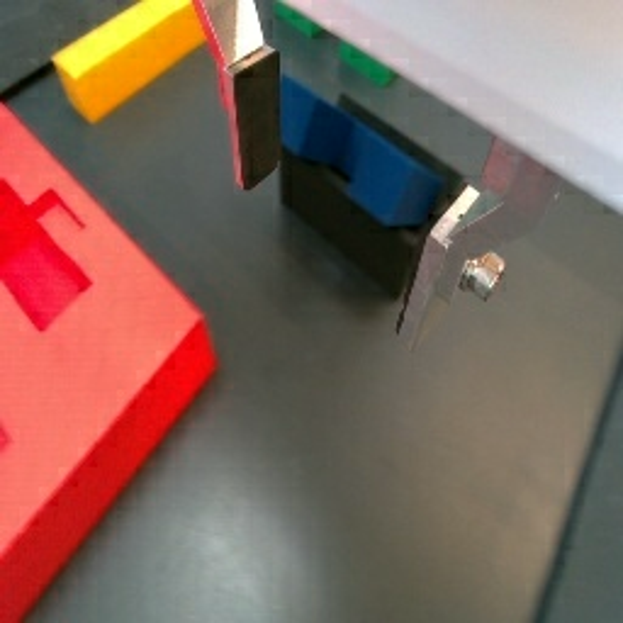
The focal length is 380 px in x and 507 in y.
Operator: What's the length of the vector from the spot at (405, 152) to the spot at (283, 541), in centimeters?
Robot: ~23.8 cm
Operator: If I'm looking through this camera, how far away is the spot at (27, 195), in centimeters?
Robot: ~25.0 cm
Operator: How far does the camera sit from the spot at (405, 152), in centimeters?
Robot: ~31.1 cm
Operator: camera to the spot at (118, 115) distance pls
Report lengths in centimeters.
Robot: ~36.7 cm
